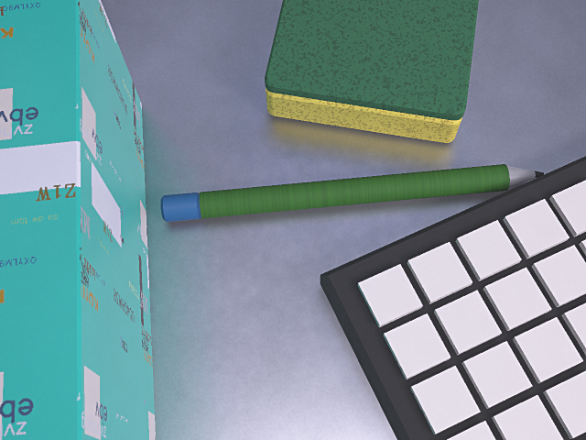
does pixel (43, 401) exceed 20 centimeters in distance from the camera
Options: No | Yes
No
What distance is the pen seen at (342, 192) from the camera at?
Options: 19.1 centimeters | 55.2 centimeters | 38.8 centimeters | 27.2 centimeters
27.2 centimeters
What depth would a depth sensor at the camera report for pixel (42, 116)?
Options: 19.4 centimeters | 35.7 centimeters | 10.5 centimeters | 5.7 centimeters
19.4 centimeters
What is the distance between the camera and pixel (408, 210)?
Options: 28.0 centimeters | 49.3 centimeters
28.0 centimeters
